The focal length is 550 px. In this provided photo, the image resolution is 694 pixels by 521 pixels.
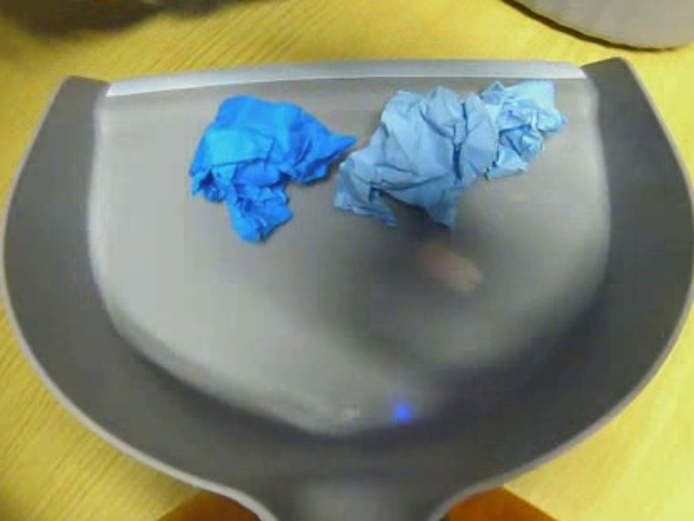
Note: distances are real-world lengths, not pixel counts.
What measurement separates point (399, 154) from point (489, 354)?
0.255 ft

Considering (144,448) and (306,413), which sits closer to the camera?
(144,448)

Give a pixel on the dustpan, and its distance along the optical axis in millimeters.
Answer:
(344, 284), 167 millimeters

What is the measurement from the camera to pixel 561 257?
164mm

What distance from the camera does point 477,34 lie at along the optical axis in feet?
0.798

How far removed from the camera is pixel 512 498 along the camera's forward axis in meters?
0.115

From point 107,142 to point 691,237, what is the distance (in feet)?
0.638

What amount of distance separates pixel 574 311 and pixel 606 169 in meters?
0.058

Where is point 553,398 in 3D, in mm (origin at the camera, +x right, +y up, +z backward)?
(56, -43, -134)

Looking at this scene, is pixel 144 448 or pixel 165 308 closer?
pixel 144 448

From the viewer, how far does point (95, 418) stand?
11.1 cm

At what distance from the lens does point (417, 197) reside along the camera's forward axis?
170 millimetres

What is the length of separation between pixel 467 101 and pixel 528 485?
0.155 metres

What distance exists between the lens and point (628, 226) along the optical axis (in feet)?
0.505

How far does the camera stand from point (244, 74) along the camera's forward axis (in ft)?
0.574

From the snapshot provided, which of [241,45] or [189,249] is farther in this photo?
[241,45]

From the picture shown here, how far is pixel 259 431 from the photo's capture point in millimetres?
144

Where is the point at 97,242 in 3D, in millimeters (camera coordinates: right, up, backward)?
(-85, 6, -167)
